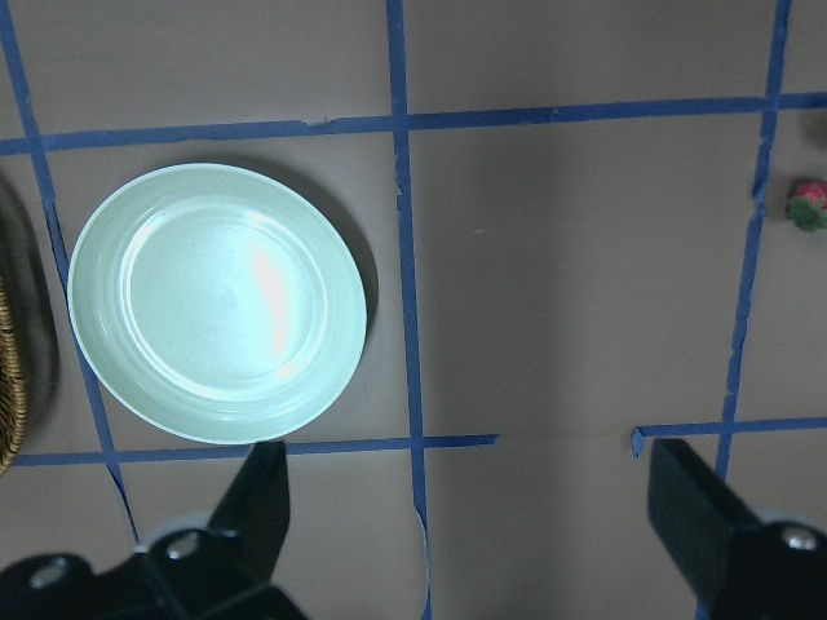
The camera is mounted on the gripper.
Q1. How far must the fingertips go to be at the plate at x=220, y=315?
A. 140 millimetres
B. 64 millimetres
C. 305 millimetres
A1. C

